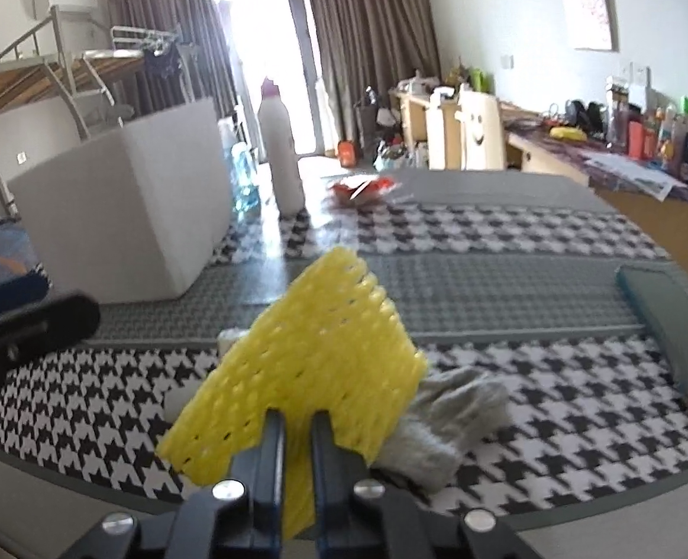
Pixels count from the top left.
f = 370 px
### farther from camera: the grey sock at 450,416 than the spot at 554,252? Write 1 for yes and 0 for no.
0

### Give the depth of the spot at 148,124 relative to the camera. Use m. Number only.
0.236

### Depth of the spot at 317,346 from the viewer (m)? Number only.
0.123

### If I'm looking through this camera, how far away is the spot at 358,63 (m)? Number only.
3.156

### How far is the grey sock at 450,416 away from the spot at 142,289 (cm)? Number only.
26.6

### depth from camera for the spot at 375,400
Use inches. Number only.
5.0

